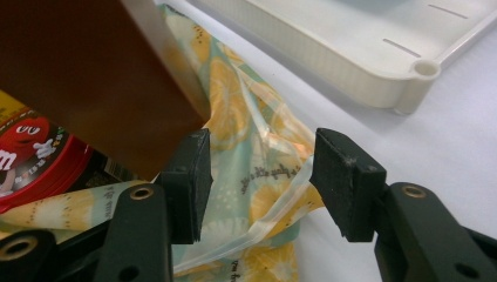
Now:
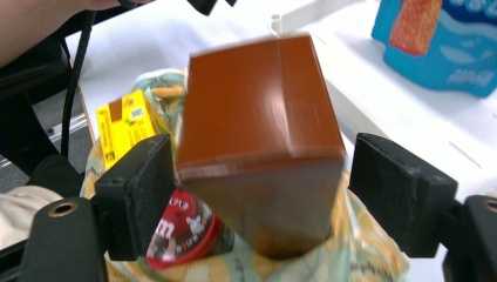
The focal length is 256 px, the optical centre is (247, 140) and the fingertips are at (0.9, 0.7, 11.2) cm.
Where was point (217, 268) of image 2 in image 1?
[78, 199]
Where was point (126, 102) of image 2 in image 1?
out of view
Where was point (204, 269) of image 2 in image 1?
[60, 203]
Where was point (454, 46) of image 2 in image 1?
out of view
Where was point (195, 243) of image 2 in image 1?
[40, 169]
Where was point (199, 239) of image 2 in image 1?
[47, 163]
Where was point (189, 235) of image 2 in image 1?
[34, 162]
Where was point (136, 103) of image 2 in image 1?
out of view
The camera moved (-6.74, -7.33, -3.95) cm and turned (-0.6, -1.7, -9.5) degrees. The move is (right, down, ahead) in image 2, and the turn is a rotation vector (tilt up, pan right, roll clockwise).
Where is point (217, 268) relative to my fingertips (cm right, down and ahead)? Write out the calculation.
Same point in image 1: (78, 199)
Lens distortion: small
Without the rotation = (78, 199) rotated by (0.6, 1.7, 9.5) degrees = (82, 168)
Shift in x = 82 - 217 = -135 px
Pixels from centre = 82 - 247 = -165 px
Depth = (focal length * move right - pixels from centre * move ahead) / shift = (256 * (-6.74) - (-165) * (-3.95)) / (-135) = (-1725.44 - 651.75) / (-135) = -2377.19 / (-135) = 17.6 cm
Right of the camera = (x - centre x) * depth / focal length = (217 - 247) * 17.6 / 256 = -2.1 cm
Down from the camera = (y - centre y) * depth / focal length = (268 - 140) * 17.6 / 256 = 8.8 cm
Offset = (right, down, depth) - fingertips = (-2.1, 8.8, 17.6) - (0.9, 0.7, 11.2) = (-3.0, 8.1, 6.4) cm
Is that point where the fingertips would close? no
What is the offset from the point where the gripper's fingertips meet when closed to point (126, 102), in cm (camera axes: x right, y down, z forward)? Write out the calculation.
Same point in image 1: out of view, so can't triangulate
Depth by eye ~ 20.5 cm
Right of the camera = (x - centre x) * depth / focal length = (126 - 247) * 20.5 / 256 = -9.7 cm
Down from the camera = (y - centre y) * depth / focal length = (102 - 140) * 20.5 / 256 = -3.0 cm
Offset = (right, down, depth) - fingertips = (-9.7, -3.0, 20.5) - (0.9, 0.7, 11.2) = (-10.6, -3.7, 9.3) cm
Is that point where the fingertips would close? no
